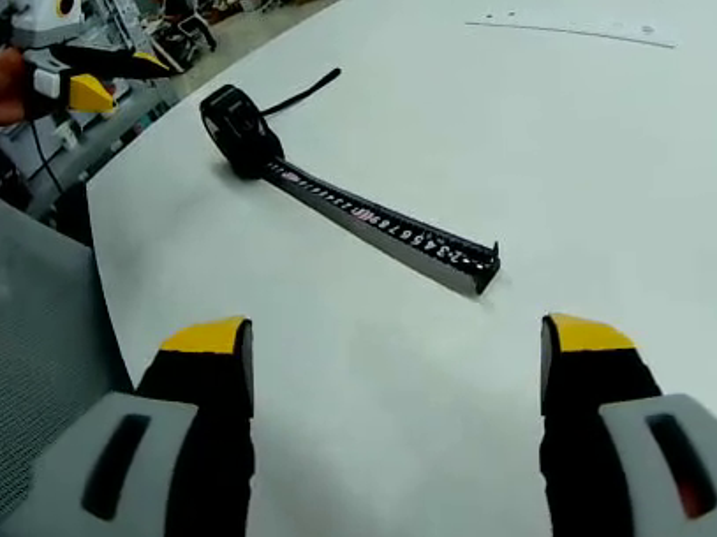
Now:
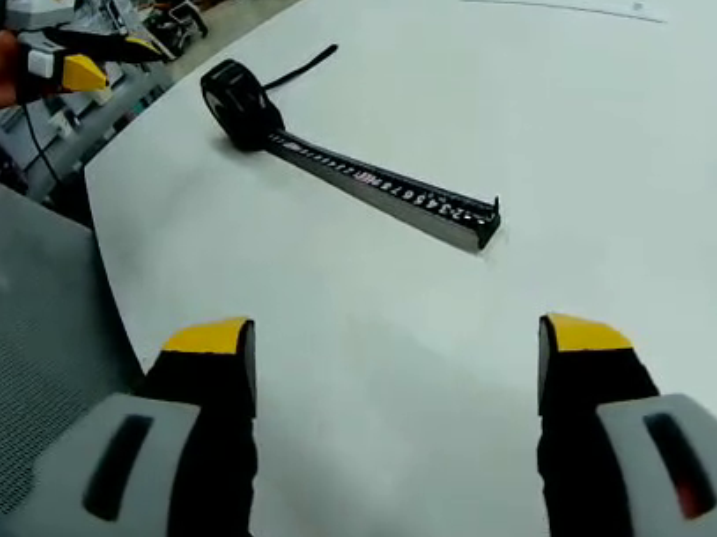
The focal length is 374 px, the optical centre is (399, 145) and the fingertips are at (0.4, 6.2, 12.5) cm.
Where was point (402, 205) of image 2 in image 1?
[399, 245]
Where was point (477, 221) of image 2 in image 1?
[475, 266]
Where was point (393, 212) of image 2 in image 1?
[391, 252]
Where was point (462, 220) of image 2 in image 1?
[460, 264]
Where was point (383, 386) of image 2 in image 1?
[383, 401]
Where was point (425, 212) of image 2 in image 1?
[422, 254]
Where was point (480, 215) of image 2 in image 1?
[478, 259]
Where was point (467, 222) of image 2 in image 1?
[465, 267]
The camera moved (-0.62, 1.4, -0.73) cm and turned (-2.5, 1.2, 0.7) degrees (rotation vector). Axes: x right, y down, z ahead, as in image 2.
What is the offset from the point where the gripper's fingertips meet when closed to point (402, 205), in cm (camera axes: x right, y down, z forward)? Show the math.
Match in image 1: (399, 245)
Lens distortion: too large to triangulate
Depth ≈ 24.4 cm
Right of the camera = (x − centre x) × depth ÷ focal length = (402 − 399) × 24.4 ÷ 374 = 0.2 cm
Down from the camera = (y − centre y) × depth ÷ focal length = (205 − 145) × 24.4 ÷ 374 = 3.9 cm
From the fingertips = (right, down, depth) − fingertips = (0.2, 3.9, 24.4) − (0.4, 6.2, 12.5) = (-0.2, -2.3, 11.9) cm
Would closing now pinch that exact spot? no
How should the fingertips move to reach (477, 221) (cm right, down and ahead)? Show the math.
Match in image 1: (475, 266)
Lens distortion: too large to triangulate
Depth ≈ 21.3 cm
Right of the camera ≈ 4.5 cm
Down from the camera ≈ 4.5 cm
From the fingertips = (right, down, depth) − fingertips = (4.5, 4.5, 21.3) − (0.4, 6.2, 12.5) = (4.1, -1.7, 8.8) cm
Would closing now pinch that exact spot? no
